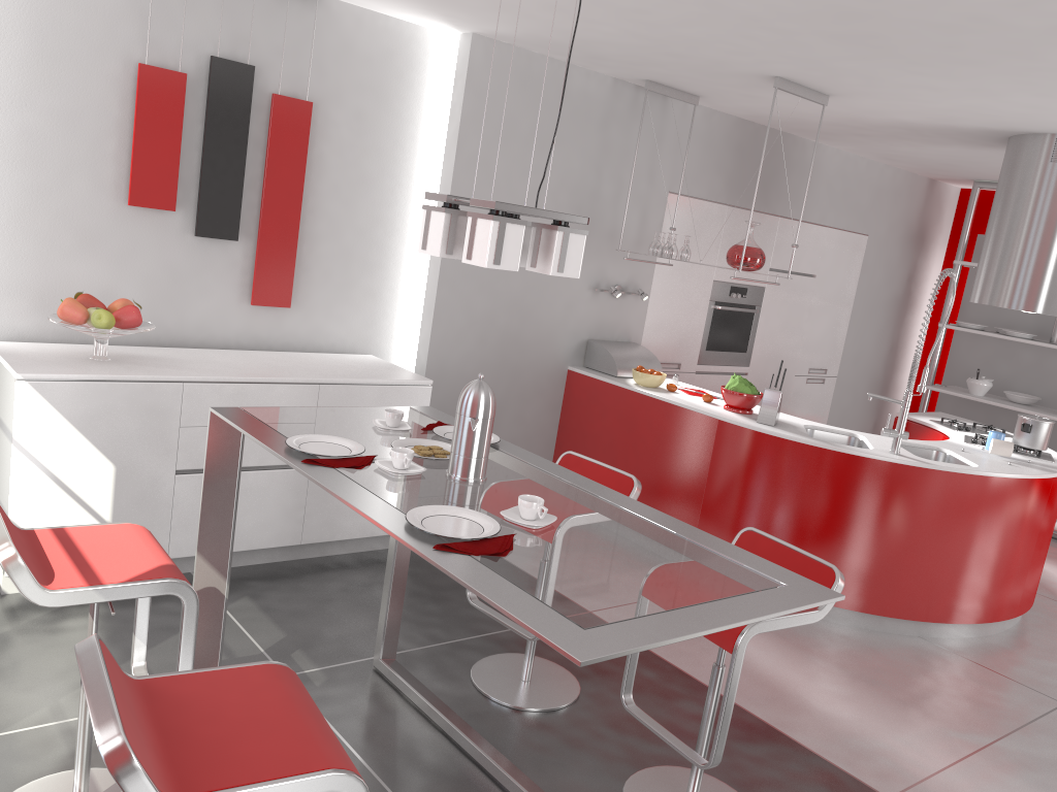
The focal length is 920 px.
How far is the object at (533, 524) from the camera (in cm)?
218.9
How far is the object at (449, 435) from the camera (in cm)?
289.1
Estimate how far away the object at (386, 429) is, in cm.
287.8
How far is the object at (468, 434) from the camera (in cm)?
246.7
